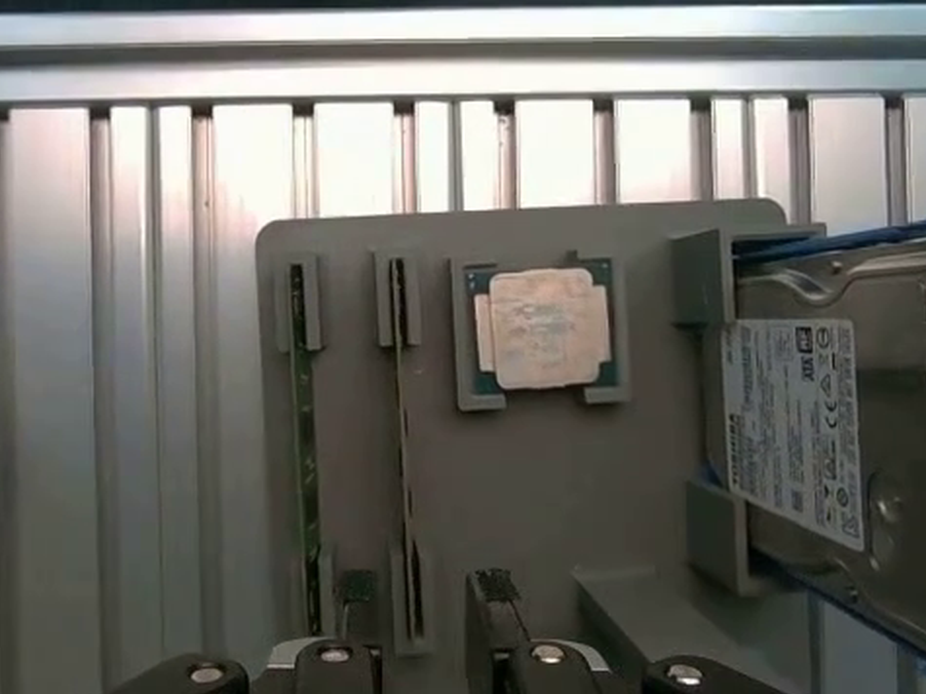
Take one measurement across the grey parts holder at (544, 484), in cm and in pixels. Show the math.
Actual span: about 17.0 cm
Opposite edges: (267, 477), (703, 457)
Span in pixels = sqrt((703 - 267)^2 + (477 - 457)^2) = 436 px
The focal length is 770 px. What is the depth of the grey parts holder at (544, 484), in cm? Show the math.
Distance from the camera = focal length * actual span / span in pixels = 770 * 17.0 / 436 = 30.0 cm
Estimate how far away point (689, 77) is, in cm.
30.8
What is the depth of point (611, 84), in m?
0.307
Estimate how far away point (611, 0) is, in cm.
113.6
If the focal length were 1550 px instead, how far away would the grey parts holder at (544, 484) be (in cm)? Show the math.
Distance from the camera = focal length * actual span / span in pixels = 1550 * 17.0 / 436 = 60.4 cm
